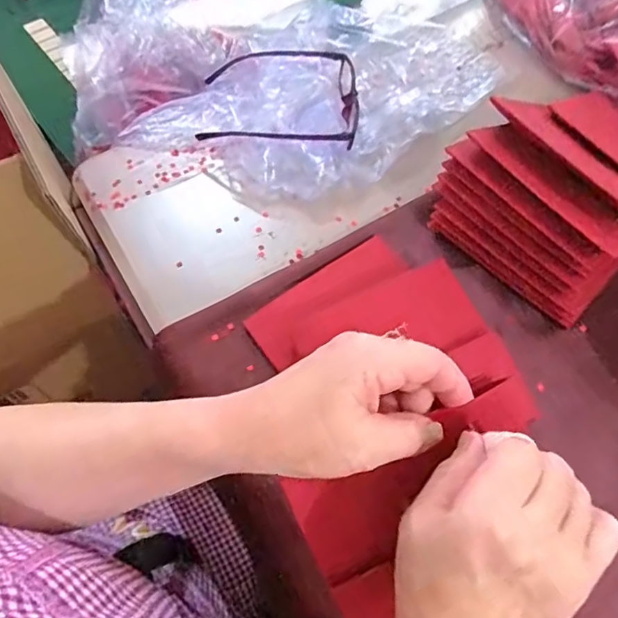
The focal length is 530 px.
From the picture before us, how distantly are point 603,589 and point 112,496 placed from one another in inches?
12.13

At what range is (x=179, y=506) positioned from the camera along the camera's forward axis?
52.9cm

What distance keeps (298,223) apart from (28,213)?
231mm

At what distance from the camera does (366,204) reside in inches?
18.83

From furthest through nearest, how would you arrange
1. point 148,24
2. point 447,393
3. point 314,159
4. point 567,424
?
point 148,24 → point 314,159 → point 567,424 → point 447,393

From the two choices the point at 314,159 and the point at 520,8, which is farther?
the point at 520,8

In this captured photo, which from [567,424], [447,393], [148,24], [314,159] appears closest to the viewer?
[447,393]

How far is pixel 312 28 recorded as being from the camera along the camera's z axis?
1.858 ft

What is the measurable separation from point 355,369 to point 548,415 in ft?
0.697

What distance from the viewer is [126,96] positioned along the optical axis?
57.6 cm

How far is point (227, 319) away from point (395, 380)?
0.189 m

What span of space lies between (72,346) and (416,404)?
1.303 feet

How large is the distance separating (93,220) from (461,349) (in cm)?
34.2

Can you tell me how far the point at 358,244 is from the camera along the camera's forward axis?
45.1 cm

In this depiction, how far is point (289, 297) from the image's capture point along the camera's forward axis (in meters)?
0.424

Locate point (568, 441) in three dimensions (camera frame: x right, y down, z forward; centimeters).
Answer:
(18.8, 9.6, 38.7)

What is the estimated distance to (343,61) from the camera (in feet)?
1.770

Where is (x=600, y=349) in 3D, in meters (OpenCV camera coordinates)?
(0.227, 0.032, 0.416)

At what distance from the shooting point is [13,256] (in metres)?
0.468

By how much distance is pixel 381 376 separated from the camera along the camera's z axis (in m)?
0.259

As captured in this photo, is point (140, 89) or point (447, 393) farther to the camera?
point (140, 89)

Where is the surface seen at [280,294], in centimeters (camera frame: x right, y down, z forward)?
(-2.3, -1.2, 42.5)

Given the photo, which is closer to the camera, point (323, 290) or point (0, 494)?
point (0, 494)
